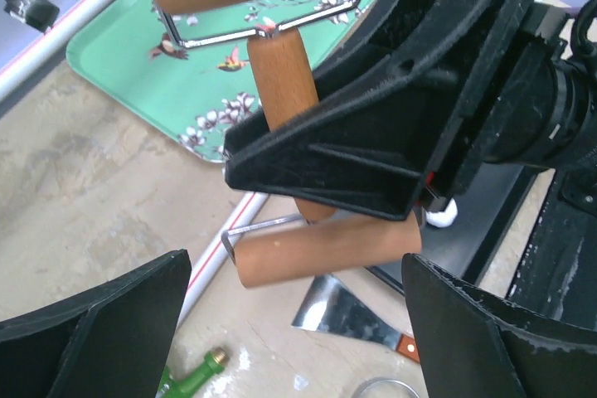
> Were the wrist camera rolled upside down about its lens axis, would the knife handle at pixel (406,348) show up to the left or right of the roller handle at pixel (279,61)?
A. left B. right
A. left
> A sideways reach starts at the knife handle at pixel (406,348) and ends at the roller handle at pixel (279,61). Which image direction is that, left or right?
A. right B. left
B. left
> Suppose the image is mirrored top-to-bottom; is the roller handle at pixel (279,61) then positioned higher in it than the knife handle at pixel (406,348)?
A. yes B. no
B. no
